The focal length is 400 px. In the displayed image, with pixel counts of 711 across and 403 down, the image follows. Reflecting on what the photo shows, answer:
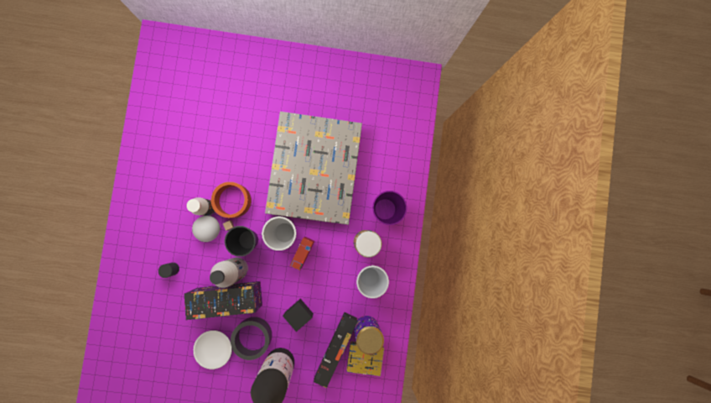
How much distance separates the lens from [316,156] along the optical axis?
1.03 metres

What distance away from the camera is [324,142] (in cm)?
103.1

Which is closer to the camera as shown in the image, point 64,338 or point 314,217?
point 314,217

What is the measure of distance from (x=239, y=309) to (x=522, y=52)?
0.94 m

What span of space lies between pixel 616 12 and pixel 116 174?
1.16m

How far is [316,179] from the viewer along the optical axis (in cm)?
102.5

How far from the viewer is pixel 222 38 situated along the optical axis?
109.0 cm

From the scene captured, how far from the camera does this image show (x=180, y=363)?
1.03 m

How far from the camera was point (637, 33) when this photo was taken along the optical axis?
180.8cm

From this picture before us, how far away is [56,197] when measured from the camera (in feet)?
5.39

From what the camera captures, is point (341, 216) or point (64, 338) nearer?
point (341, 216)

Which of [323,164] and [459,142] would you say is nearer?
[323,164]

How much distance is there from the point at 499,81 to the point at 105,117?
61.29 inches

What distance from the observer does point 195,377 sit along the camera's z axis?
3.393 feet

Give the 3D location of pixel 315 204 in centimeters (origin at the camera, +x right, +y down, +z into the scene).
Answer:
(-10.2, 0.8, 102.1)

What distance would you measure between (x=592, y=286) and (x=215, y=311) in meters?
0.79

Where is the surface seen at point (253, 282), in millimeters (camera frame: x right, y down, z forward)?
(-265, 211, 1037)
